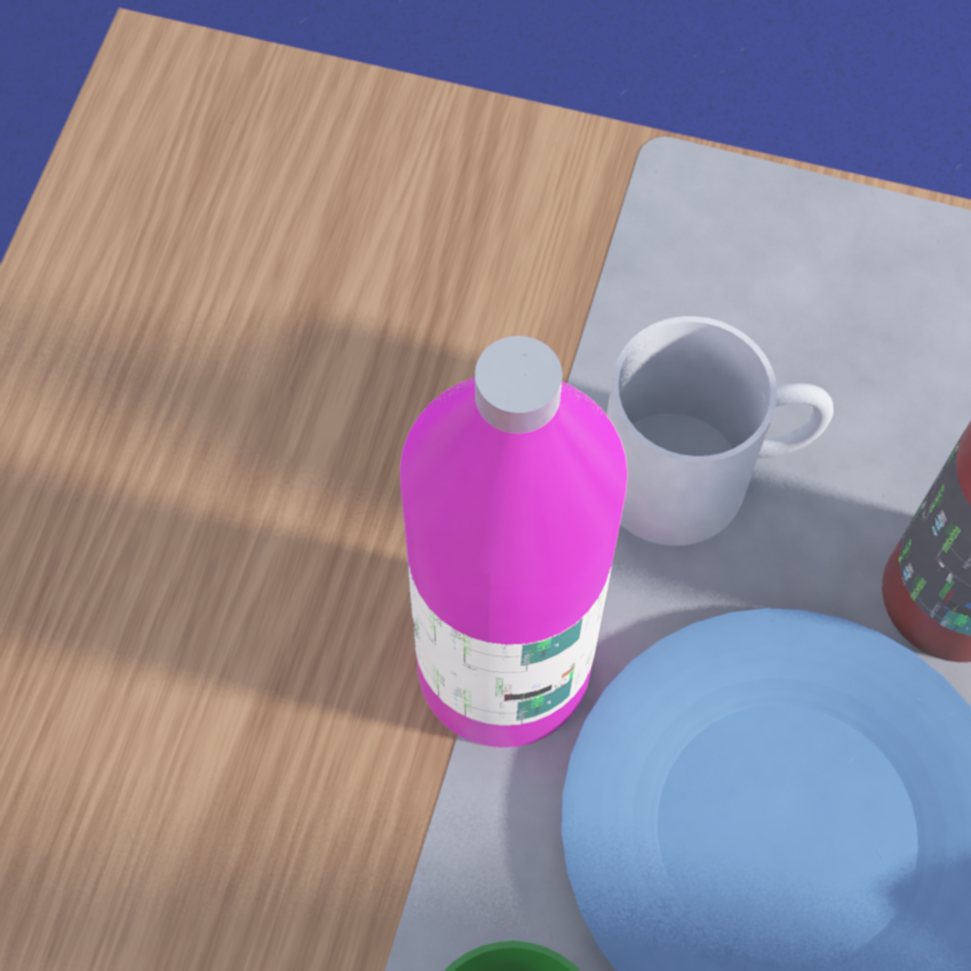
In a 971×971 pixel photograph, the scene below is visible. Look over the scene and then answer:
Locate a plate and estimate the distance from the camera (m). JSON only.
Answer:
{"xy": [774, 803], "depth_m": 0.831}

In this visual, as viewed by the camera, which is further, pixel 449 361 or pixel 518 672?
pixel 449 361

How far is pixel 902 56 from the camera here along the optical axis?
6.615 ft

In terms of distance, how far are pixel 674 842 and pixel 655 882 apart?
0.022 meters

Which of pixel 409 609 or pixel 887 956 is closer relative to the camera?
pixel 887 956

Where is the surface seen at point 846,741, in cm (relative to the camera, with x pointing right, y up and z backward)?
(18.0, -12.8, -84.4)

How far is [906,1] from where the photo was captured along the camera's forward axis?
2.051 meters

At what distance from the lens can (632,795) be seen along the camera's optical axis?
2.713 feet

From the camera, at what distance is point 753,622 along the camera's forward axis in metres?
0.858

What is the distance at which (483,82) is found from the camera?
1.997 meters

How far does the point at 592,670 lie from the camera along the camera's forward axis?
2.831 ft

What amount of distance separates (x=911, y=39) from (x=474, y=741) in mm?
1451

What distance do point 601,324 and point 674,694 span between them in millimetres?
222

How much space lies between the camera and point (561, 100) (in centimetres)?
198.6

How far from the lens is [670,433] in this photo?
0.915m

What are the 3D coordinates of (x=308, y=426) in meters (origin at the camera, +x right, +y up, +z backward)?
(-0.097, 0.032, -0.921)

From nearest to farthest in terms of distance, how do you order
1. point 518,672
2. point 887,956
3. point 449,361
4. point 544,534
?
point 544,534, point 518,672, point 887,956, point 449,361

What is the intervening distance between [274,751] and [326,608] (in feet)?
0.261
